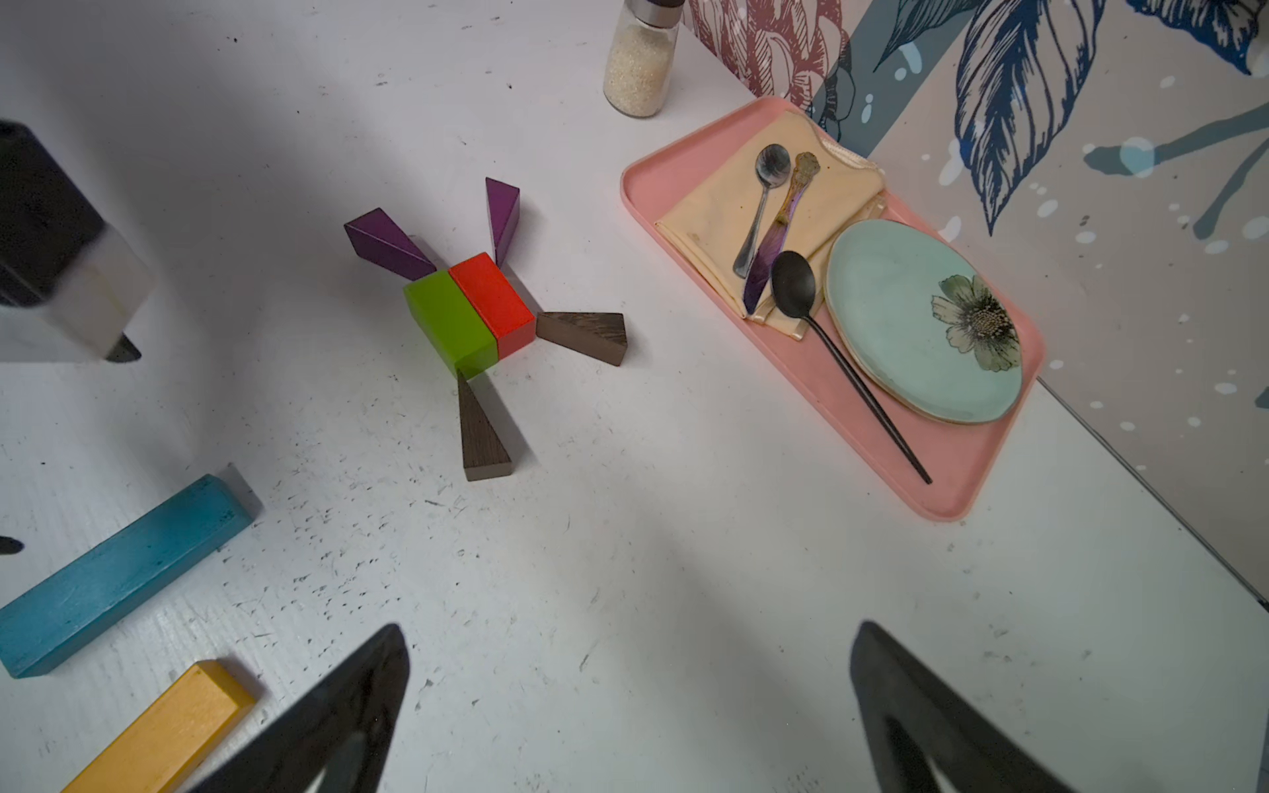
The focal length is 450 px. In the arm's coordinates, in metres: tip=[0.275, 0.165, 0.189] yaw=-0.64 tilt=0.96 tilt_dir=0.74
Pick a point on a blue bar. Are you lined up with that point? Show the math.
Blue bar: pixel (178, 527)
Going straight down, the gripper lands at: (549, 637)
Offset right in the picture: about -0.185 m
Offset up in the picture: about 0.043 m
Picture right, in the arm's axes = (cos(yaw), sin(yaw)) = (cos(-0.64), sin(-0.64)) = (0.802, -0.597)
Picture up, in the arm's axes = (-sin(yaw), cos(yaw)) = (0.597, 0.802)
Move = offset right * picture right + offset up * picture up = -0.185 * (0.802, -0.597) + 0.043 * (0.597, 0.802) = (-0.123, 0.145) m
Target = tip + move = (0.275, 0.165) + (-0.123, 0.145) = (0.152, 0.310) m
Distance to move = sqrt((-0.123)^2 + 0.145^2) = 0.190 m
Lined up (within 0.02 m)? 0.190 >= 0.02, so no
